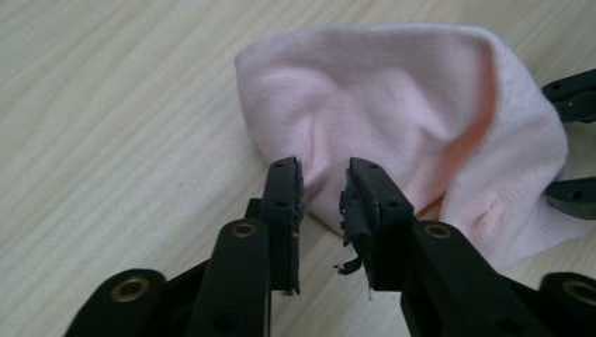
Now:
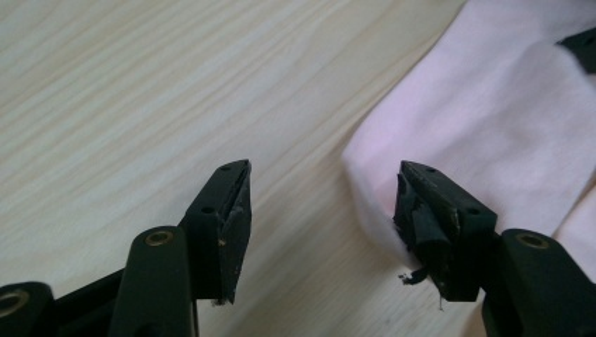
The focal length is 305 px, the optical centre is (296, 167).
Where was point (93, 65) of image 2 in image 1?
[90, 185]
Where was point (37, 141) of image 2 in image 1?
[41, 286]
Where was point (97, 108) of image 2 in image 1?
[103, 238]
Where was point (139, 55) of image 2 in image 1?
[140, 167]
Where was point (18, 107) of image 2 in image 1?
[14, 248]
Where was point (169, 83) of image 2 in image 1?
[177, 197]
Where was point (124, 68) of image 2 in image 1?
[125, 184]
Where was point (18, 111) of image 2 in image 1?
[15, 253]
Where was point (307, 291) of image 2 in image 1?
out of view
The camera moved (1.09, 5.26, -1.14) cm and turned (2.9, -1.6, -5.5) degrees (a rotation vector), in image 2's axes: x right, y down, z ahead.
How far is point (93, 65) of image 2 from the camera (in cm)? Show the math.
Same point in image 1: (90, 185)
Lens distortion: small
With the camera's turn undone = (90, 185) rotated by (-2.9, 1.6, 5.5) degrees = (100, 181)
Shift in y = 181 - 65 = 116 px
Pixels from centre = 181 - 167 = 14 px
Depth = (focal length * move down - pixels from centre * move ahead) / shift = (305 * 5.26 - 14 * (-1.14)) / 116 = (1604.3 - (-15.96)) / 116 = 1620.26 / 116 = 14.0 cm
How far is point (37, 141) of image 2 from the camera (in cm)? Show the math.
Same point in image 1: (41, 286)
Lens distortion: small
With the camera's turn undone = (41, 286) rotated by (-2.9, 1.6, 5.5) degrees = (40, 276)
Shift in y = 276 - 141 = 135 px
Pixels from centre = 276 - 167 = 109 px
Depth = (focal length * move down - pixels from centre * move ahead) / shift = (305 * 5.26 - 109 * (-1.14)) / 135 = (1604.3 - (-124.26)) / 135 = 1728.56 / 135 = 12.8 cm
